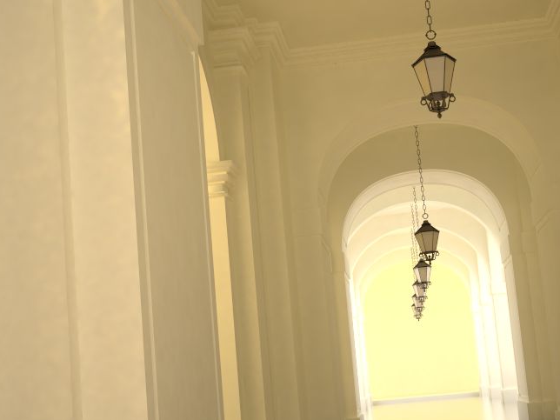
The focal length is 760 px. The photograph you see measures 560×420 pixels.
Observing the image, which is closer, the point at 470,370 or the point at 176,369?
the point at 176,369

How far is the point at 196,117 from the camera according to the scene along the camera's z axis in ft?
16.2

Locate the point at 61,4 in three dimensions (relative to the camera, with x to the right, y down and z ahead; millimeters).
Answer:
(-1034, -967, 3846)

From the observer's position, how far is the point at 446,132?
16.7m

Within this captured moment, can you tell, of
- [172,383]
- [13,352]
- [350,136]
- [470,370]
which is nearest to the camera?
[13,352]

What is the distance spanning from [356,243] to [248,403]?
16057 millimetres

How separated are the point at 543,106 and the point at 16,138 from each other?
392 inches

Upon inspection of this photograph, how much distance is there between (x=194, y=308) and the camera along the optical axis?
4339 mm

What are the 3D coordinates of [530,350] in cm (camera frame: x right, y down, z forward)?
(523, 292, 1542)

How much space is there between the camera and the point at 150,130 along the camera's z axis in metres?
3.97

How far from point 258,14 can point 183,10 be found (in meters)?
6.77

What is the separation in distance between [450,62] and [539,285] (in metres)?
8.49

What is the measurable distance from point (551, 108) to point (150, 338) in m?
9.92

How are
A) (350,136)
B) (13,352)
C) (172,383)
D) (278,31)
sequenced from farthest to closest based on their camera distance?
(350,136), (278,31), (172,383), (13,352)

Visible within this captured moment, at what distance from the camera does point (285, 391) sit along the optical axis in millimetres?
10675

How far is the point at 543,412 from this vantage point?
15.0 meters

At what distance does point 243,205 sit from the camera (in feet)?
34.6

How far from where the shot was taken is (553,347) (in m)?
12.2

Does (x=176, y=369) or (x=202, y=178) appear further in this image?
(x=202, y=178)

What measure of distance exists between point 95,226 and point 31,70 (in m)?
0.78

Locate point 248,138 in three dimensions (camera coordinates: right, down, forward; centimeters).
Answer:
(-44, -100, 1106)

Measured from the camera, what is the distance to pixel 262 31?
11.7 meters

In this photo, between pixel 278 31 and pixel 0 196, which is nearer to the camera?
pixel 0 196
